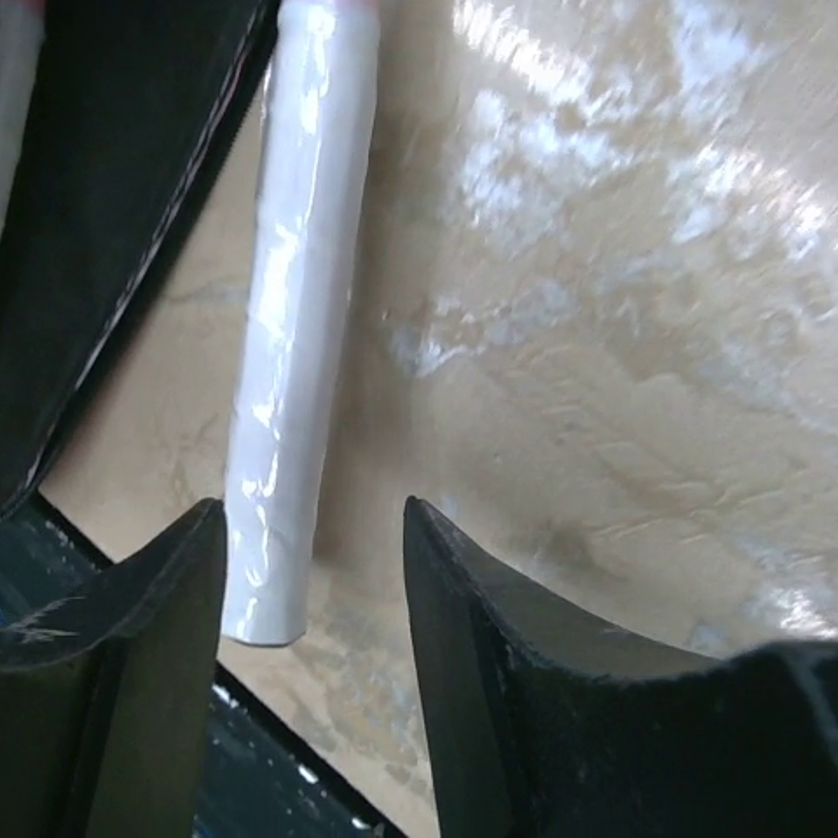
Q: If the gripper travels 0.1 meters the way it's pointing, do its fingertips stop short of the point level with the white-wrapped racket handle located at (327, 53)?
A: no
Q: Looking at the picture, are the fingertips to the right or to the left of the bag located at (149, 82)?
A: right
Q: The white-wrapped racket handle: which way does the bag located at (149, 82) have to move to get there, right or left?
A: right
